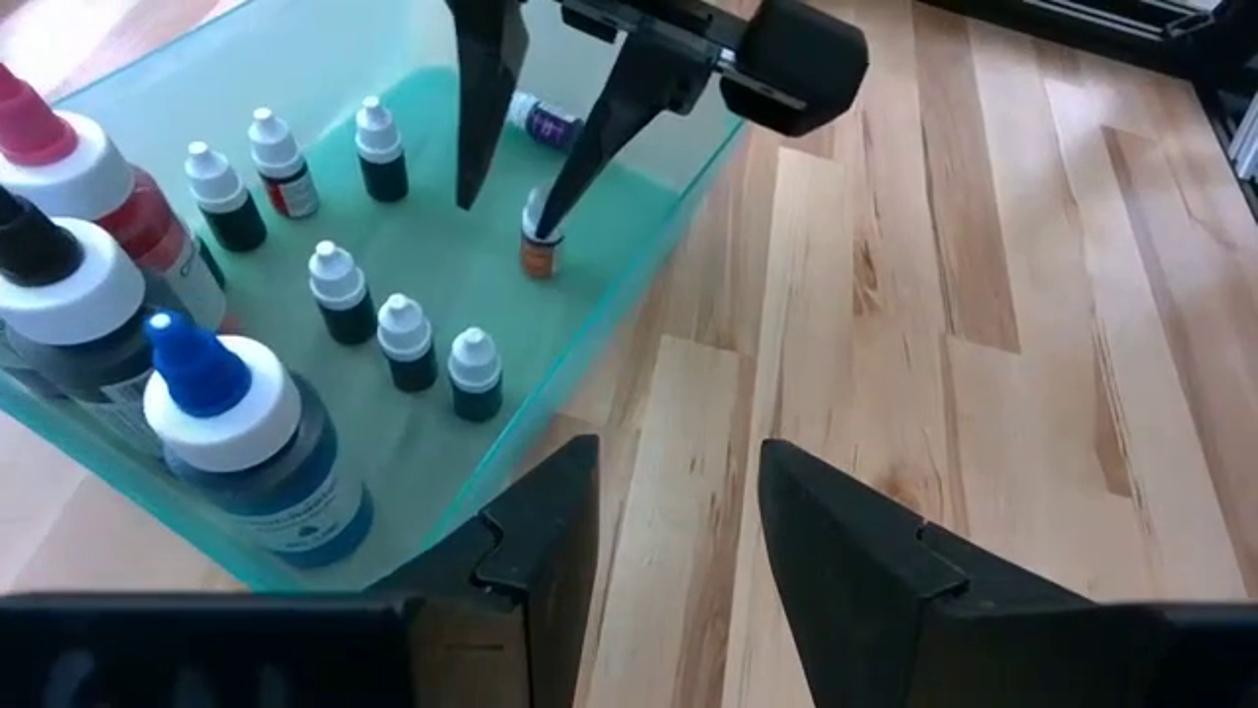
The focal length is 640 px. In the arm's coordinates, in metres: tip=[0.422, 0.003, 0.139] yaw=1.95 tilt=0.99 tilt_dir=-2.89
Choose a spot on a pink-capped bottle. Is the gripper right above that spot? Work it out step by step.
Pink-capped bottle: at (67, 170)
Where the gripper would land: (596, 641)
Gap right in the image ≈ -0.146 m
Gap up in the image ≈ 0.077 m
Image right, in the arm's axes = (cos(yaw), sin(yaw)) = (cos(1.95), sin(1.95)) = (-0.370, 0.929)
Image up, in the arm's axes = (-sin(yaw), cos(yaw)) = (-0.929, -0.370)
Move = gap right * image right + gap up * image up = -0.146 * (-0.370, 0.929) + 0.077 * (-0.929, -0.370) = (-0.018, -0.164) m
Target = tip + move = (0.422, 0.003) + (-0.018, -0.164) = (0.404, -0.161) m
Distance to move = sqrt((-0.018)^2 + (-0.164)^2) = 0.165 m
Lined up (within 0.02 m)? 0.165 >= 0.02, so no
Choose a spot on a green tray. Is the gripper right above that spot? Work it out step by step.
Green tray: at (435, 248)
Where the gripper would land: (596, 641)
Gap right in the image ≈ -0.078 m
Gap up in the image ≈ 0.155 m
Image right, in the arm's axes = (cos(yaw), sin(yaw)) = (cos(1.95), sin(1.95)) = (-0.370, 0.929)
Image up, in the arm's axes = (-sin(yaw), cos(yaw)) = (-0.929, -0.370)
Move = gap right * image right + gap up * image up = -0.078 * (-0.370, 0.929) + 0.155 * (-0.929, -0.370) = (-0.115, -0.130) m
Target = tip + move = (0.422, 0.003) + (-0.115, -0.130) = (0.307, -0.127) m
Distance to move = sqrt((-0.115)^2 + (-0.130)^2) = 0.174 m
Lined up (within 0.02 m)? 0.174 >= 0.02, so no
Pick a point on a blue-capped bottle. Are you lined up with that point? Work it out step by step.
Blue-capped bottle: at (238, 415)
Where the gripper would land: (596, 641)
Gap right in the image ≈ -0.088 m
Gap up in the image ≈ 0.018 m
Image right, in the arm's axes = (cos(yaw), sin(yaw)) = (cos(1.95), sin(1.95)) = (-0.370, 0.929)
Image up, in the arm's axes = (-sin(yaw), cos(yaw)) = (-0.929, -0.370)
Move = gap right * image right + gap up * image up = -0.088 * (-0.370, 0.929) + 0.018 * (-0.929, -0.370) = (0.016, -0.088) m
Target = tip + move = (0.422, 0.003) + (0.016, -0.088) = (0.438, -0.085) m
Distance to move = sqrt(0.016^2 + (-0.088)^2) = 0.089 m
Lined up (within 0.02 m)? 0.089 >= 0.02, so no
